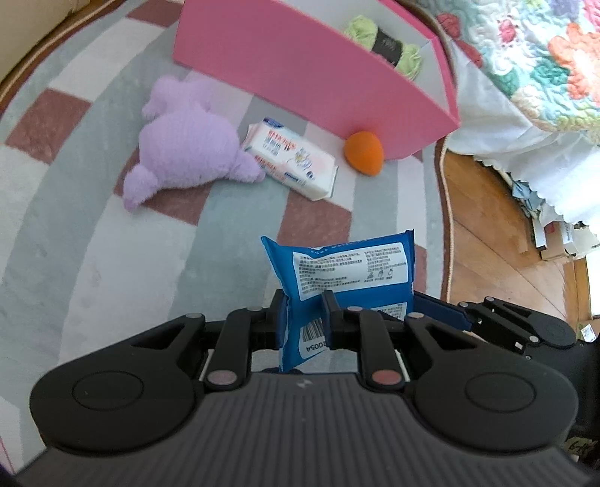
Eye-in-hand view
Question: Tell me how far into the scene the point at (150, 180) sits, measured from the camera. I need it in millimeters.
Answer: 162 mm

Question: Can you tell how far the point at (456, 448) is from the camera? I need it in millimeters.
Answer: 36 mm

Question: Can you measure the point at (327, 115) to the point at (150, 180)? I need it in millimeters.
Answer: 184 mm

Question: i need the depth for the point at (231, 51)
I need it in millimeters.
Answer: 206 mm

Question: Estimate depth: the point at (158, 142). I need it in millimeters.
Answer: 162 mm

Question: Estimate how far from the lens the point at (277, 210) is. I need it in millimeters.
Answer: 234 mm

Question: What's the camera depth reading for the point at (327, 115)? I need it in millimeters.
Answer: 268 mm

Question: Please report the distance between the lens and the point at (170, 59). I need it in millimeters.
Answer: 221 mm

